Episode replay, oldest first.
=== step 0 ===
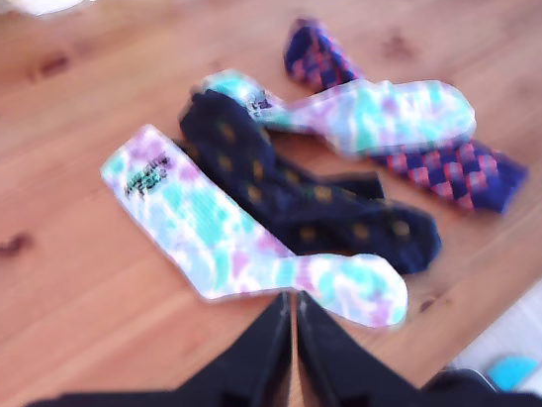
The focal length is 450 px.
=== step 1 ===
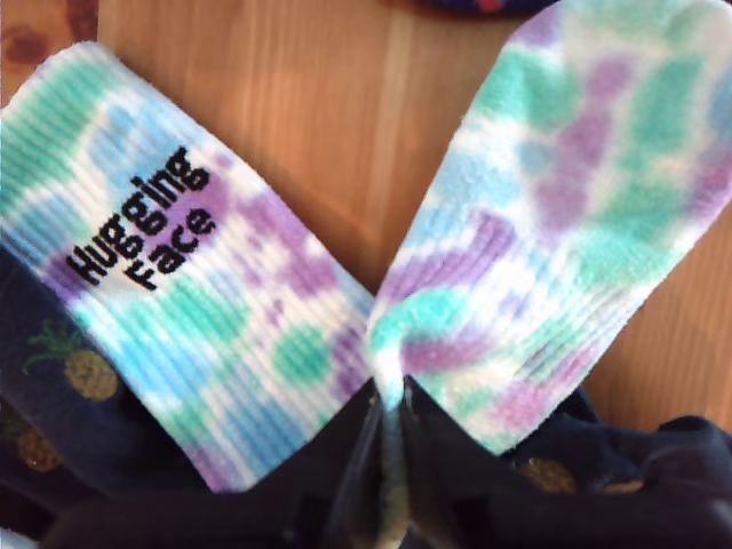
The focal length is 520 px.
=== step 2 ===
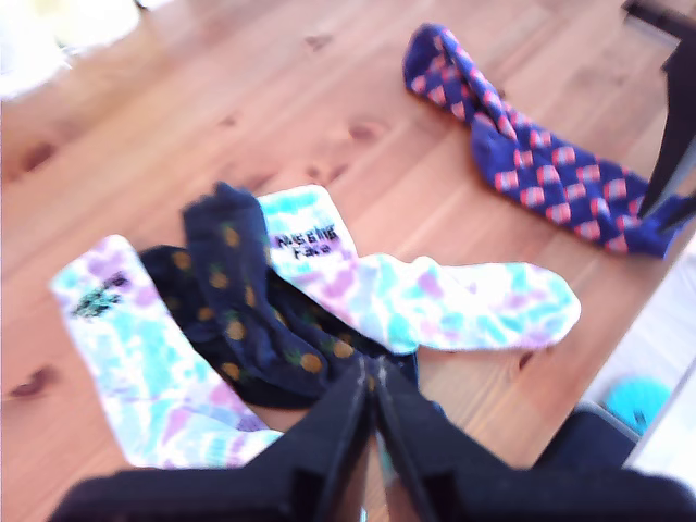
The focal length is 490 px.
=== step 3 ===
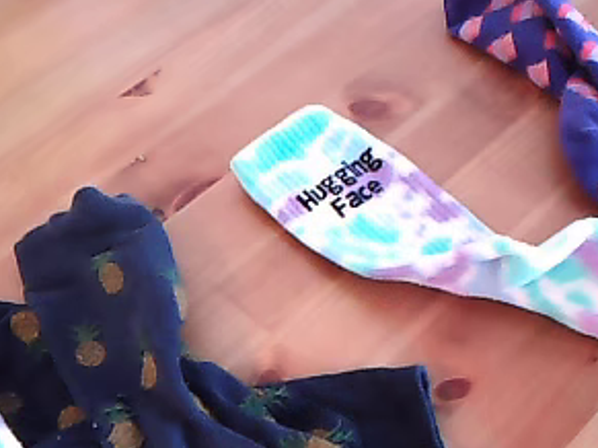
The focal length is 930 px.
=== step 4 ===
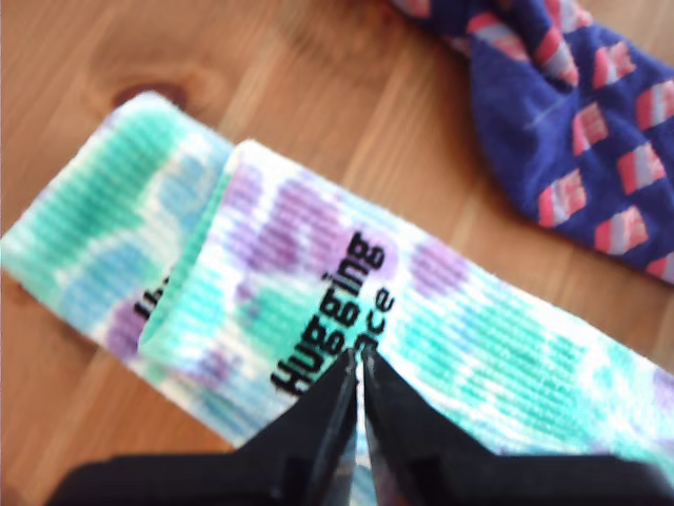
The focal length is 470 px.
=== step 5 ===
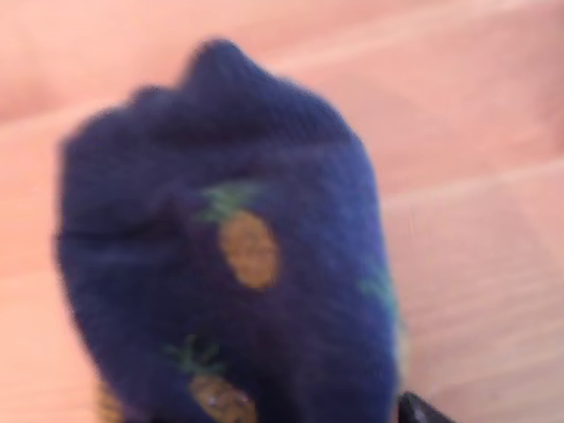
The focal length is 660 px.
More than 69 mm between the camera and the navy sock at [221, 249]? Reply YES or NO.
YES
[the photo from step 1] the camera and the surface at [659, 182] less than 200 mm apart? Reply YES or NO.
YES
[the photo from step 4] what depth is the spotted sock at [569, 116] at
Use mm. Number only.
170
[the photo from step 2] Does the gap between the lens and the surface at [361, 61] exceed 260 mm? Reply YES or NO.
YES
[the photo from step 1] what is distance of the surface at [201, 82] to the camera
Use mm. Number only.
168
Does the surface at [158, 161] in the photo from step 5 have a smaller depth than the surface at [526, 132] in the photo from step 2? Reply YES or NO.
YES
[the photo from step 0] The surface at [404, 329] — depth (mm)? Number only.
376
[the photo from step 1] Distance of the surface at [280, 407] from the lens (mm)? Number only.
173
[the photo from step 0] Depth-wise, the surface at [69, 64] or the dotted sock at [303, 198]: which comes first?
dotted sock at [303, 198]
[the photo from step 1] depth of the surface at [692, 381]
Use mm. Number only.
171
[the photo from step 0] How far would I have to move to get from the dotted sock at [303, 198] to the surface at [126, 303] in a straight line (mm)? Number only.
175
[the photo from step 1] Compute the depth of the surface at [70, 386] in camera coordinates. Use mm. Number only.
164
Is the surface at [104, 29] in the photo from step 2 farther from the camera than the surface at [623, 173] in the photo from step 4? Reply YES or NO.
YES
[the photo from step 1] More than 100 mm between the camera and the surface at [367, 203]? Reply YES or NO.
YES
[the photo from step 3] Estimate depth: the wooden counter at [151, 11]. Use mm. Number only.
603
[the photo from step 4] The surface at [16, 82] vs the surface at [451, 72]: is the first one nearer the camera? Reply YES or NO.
YES
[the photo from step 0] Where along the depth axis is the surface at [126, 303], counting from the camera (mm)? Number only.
380
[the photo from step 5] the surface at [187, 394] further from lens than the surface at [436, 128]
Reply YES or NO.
NO
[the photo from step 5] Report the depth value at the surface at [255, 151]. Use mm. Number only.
134
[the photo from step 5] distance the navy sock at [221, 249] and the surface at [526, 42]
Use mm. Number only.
189
